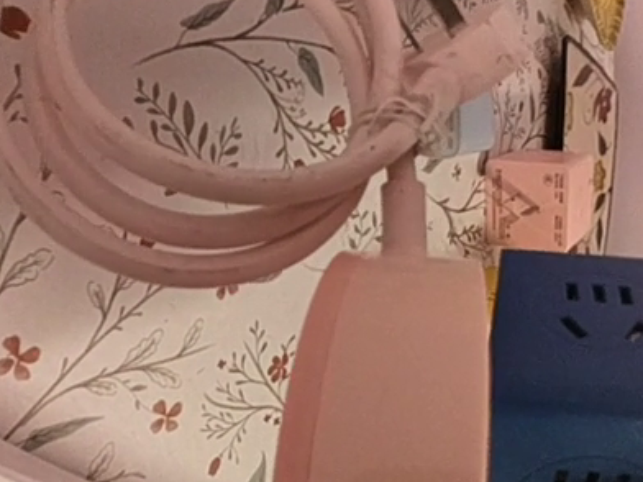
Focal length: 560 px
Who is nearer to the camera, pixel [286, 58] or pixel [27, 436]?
Between pixel [286, 58] and pixel [27, 436], the one more in the foreground is pixel [27, 436].

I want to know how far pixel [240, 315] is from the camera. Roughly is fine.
Pixel [240, 315] has a depth from the camera of 0.21 metres.

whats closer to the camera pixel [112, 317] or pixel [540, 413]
Between pixel [112, 317] and pixel [540, 413], the one closer to the camera is pixel [540, 413].

